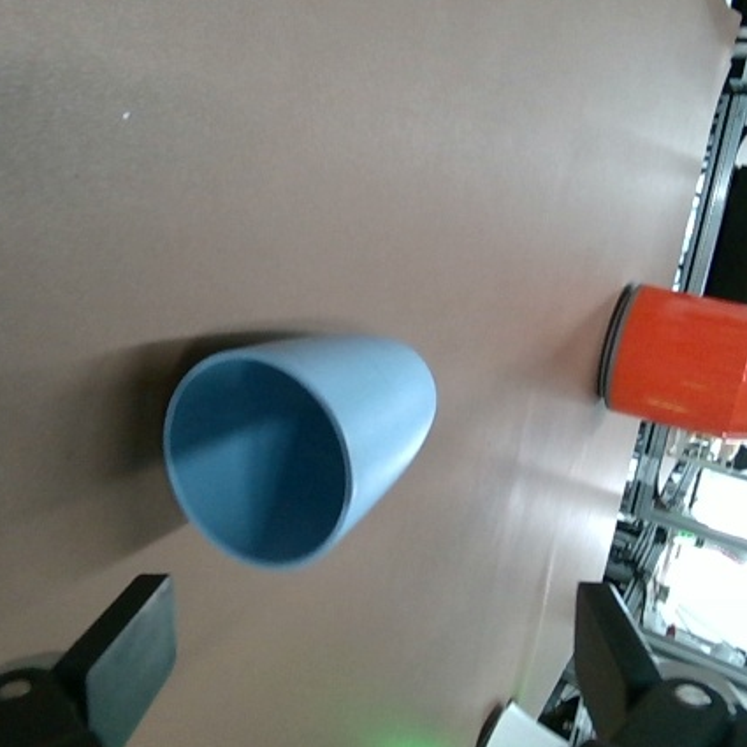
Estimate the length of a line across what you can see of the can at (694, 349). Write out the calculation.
Actual span ≈ 16.6 cm
Endpoints: (678, 425), (706, 298)
Apparent span = √((706 − 678)² + (425 − 298)²) = 130 px
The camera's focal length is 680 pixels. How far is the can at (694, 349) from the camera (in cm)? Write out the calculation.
Distance from the camera = focal length × actual span / apparent span = 680 × 16.6 / 130 = 86.8 cm
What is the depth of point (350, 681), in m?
0.430
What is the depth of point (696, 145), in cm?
111.9
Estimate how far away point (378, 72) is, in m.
0.302
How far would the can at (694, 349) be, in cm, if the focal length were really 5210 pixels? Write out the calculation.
Distance from the camera = focal length × actual span / apparent span = 5210 × 16.6 / 130 = 665.3 cm
